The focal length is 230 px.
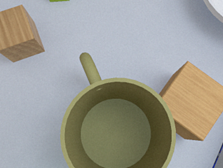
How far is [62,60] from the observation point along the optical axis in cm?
26.3

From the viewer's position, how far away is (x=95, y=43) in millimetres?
268

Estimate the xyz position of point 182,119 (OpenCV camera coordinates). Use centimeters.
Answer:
(6.3, 3.2, 19.7)

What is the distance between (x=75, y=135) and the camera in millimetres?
204

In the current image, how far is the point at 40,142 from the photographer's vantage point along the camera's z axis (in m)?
0.244

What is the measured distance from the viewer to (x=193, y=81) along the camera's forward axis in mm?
205

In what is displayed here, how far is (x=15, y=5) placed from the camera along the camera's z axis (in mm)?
277

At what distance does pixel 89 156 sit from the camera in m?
0.237

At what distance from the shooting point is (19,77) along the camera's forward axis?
259 millimetres

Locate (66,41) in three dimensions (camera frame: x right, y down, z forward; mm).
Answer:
(-51, -48, 268)

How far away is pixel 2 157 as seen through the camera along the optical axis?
24.1cm
